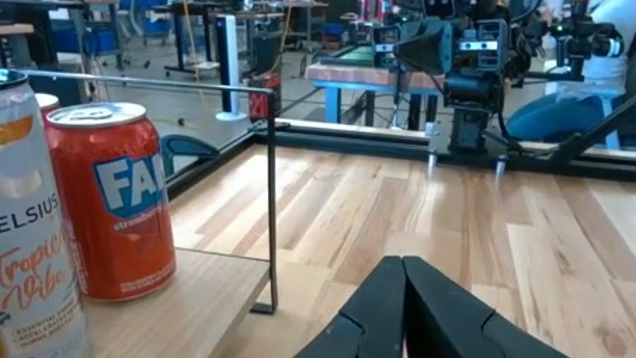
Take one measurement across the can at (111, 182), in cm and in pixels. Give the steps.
Actual span ≈ 12.7 cm
Edge pixels: (96, 104), (135, 297)
Span in pixels = sqrt((135 - 96)^2 + (297 - 104)^2) = 197 px
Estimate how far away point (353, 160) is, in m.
0.742
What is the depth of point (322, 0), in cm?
436.2
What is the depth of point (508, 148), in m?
0.746
